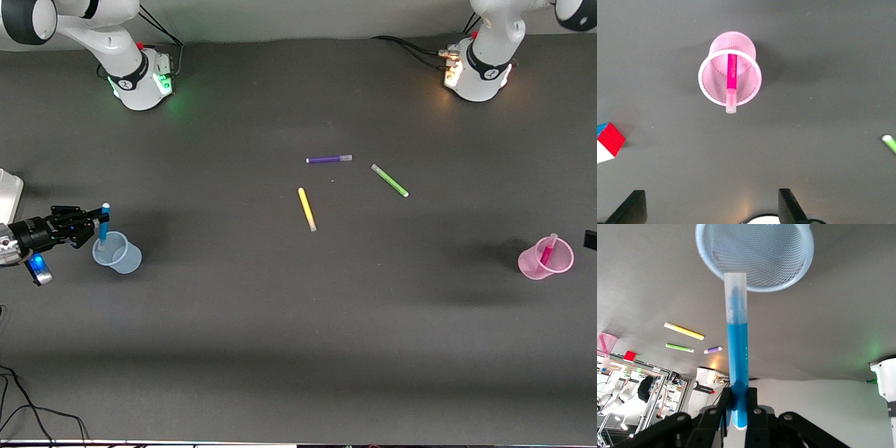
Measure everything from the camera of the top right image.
How much more forward travel do the fingers need to be level with the pink marker at (731, 83)?
(A) 19.0 cm
(B) 11.7 cm
(C) 30.8 cm
-> A
How much do the fingers need to go left or right to get in line with the pink marker at (731, 83)?
-> 1.6 cm to the right
